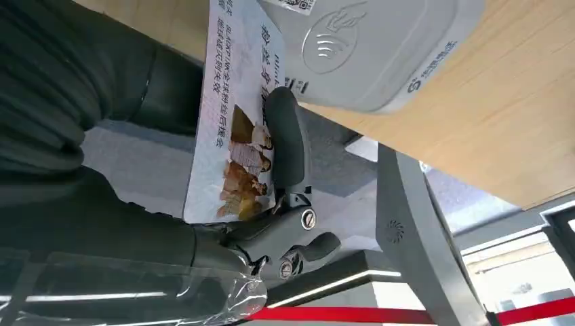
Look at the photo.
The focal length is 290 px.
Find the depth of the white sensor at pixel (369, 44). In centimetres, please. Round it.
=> That's 15 centimetres.
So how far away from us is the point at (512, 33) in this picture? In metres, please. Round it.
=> Looks like 0.18 metres.
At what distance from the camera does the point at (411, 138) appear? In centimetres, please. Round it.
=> Somewhere near 26 centimetres.
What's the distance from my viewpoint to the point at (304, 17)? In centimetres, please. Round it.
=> The camera is 13 centimetres from the point at (304, 17).
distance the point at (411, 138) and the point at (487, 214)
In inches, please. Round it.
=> ~117 inches
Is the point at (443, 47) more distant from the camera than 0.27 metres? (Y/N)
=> N.
